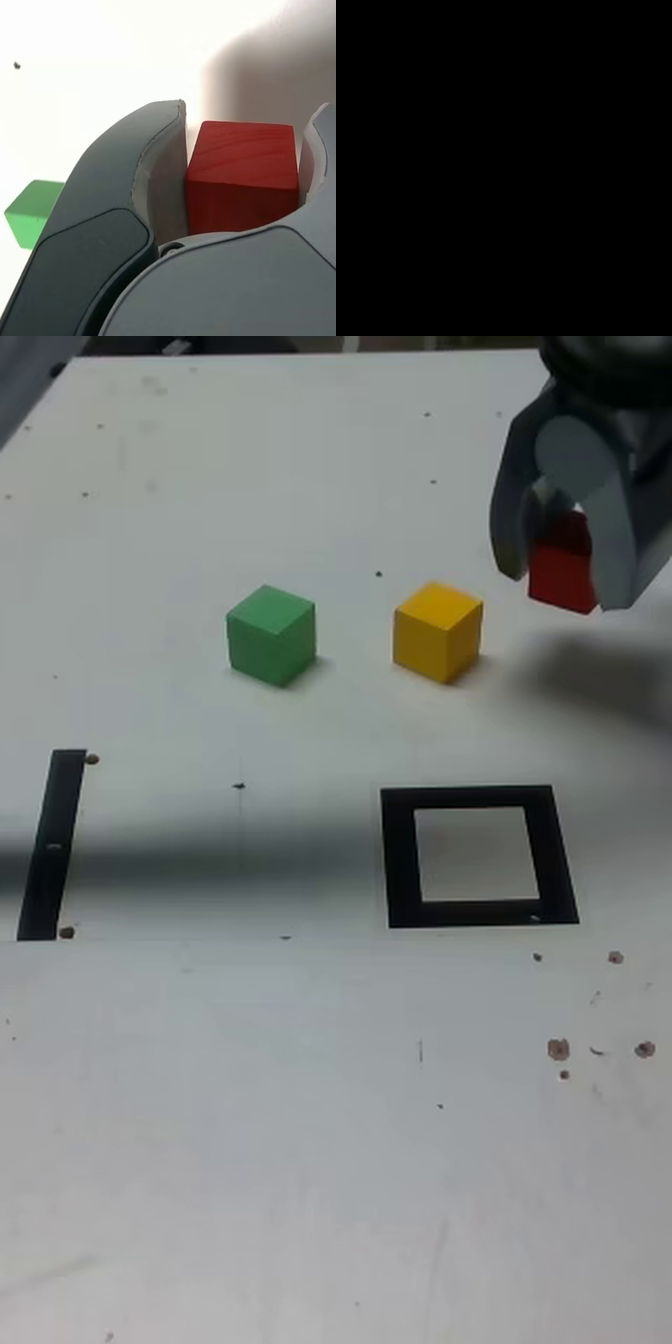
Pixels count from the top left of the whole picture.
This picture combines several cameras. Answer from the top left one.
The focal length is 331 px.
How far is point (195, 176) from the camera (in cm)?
11.5
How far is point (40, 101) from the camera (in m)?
0.23
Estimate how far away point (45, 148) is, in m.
0.25
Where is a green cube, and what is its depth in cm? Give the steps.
Position in the image: (36, 212)
Edge pixels: (15, 237), (42, 181)
Size in pixels = sqrt((42 - 15)^2 + (237 - 181)^2) = 62 px
Actual size ≈ 4.7 cm
Depth = focal length * actual size / size in pixels = 331 * 4.7 / 62 = 25.1 cm
